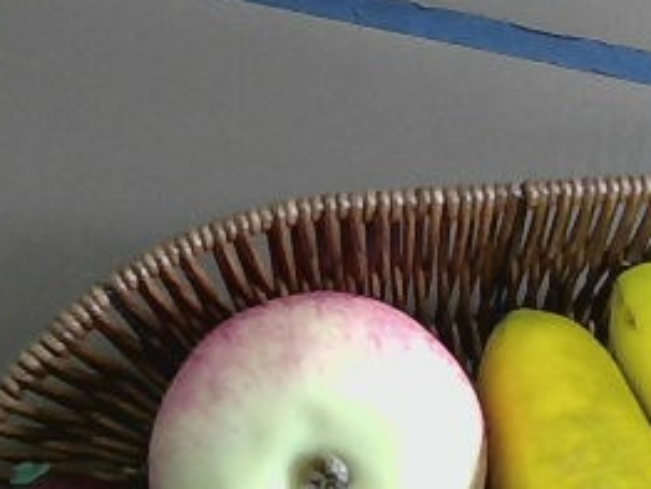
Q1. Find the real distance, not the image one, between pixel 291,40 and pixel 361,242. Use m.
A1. 0.077

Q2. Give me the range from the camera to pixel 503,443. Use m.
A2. 0.249

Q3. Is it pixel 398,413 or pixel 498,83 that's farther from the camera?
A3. pixel 498,83

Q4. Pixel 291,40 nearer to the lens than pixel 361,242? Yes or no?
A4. no

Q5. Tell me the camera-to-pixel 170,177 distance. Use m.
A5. 0.320

